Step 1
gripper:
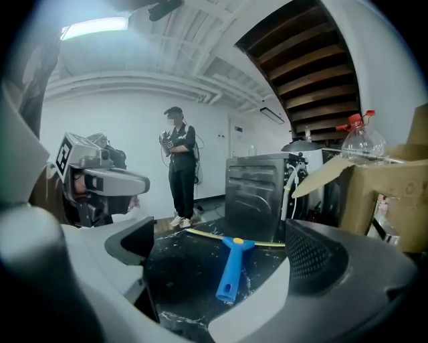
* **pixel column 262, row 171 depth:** 0.6 m
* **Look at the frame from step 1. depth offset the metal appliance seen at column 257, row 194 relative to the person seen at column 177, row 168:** -0.7 m
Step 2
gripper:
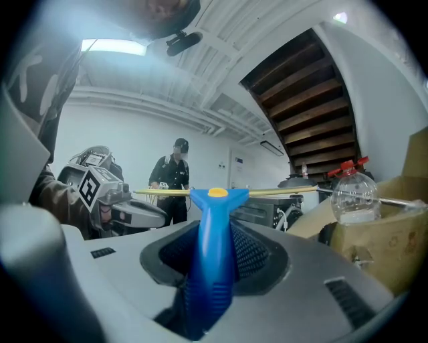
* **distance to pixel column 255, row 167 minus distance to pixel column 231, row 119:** 1.1 m
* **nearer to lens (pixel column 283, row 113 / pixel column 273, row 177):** pixel column 283, row 113
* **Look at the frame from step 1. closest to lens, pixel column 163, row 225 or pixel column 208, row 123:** pixel column 163, row 225
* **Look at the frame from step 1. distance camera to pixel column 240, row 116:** 2.6 m
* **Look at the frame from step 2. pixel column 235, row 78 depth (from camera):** 1.1 m
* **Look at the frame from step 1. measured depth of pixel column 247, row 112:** 2.6 m
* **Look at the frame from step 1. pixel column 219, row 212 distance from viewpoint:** 1.7 m
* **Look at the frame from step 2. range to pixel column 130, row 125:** 1.6 m
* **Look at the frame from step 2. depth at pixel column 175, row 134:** 2.0 m
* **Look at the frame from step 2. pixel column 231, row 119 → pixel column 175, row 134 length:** 1.2 m
